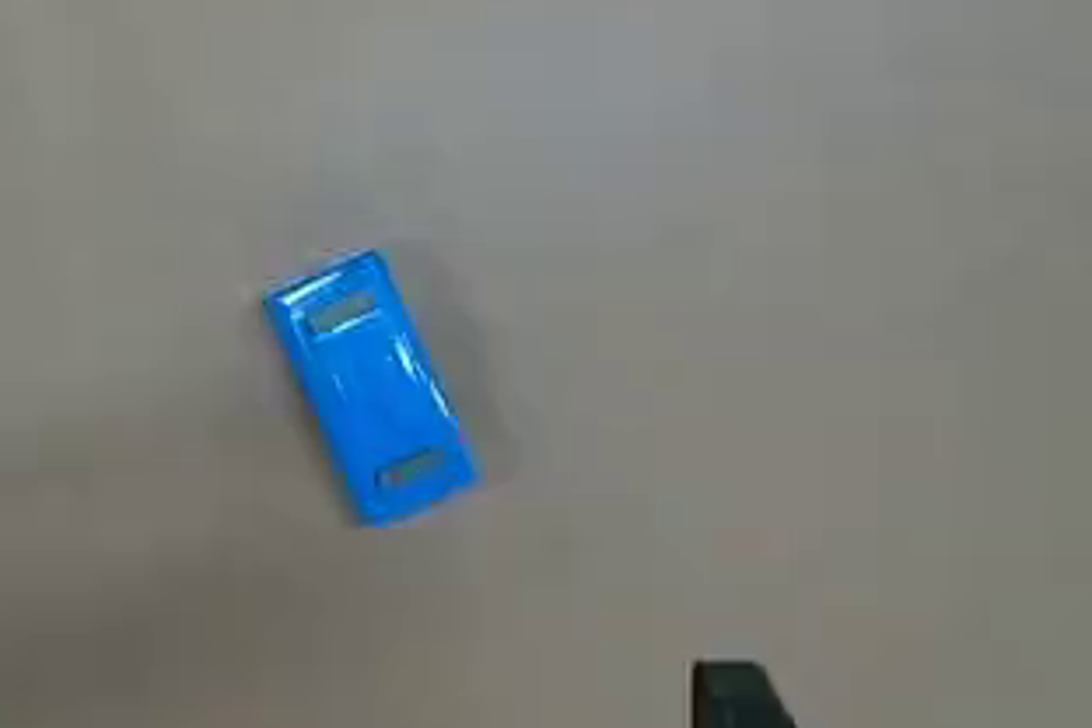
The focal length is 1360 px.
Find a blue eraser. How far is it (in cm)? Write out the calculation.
Position in the image: (348, 334)
Edge pixels: (320, 269), (425, 510)
Span in pixels = sqrt((425 - 320)^2 + (510 - 269)^2) = 263 px
Physical span ≈ 11.0 cm
Distance from the camera = focal length * physical span / span in pixels = 1360 * 11.0 / 263 = 56.9 cm
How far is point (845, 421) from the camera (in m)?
0.600
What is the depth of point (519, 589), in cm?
59.6
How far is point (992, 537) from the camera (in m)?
0.600
